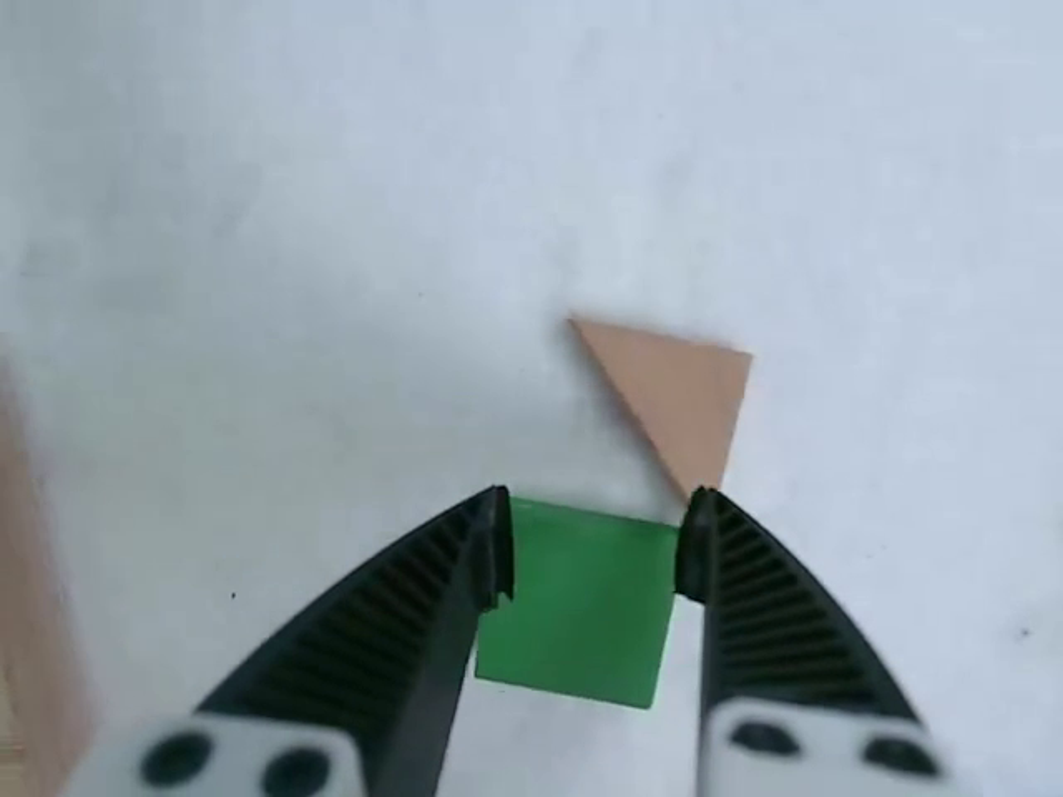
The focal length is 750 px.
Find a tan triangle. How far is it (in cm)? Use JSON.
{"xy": [673, 391], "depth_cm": 13.9}
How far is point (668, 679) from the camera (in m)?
0.155
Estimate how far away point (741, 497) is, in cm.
14.8
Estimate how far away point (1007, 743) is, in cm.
15.6
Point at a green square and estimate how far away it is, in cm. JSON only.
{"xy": [573, 598], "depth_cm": 14.3}
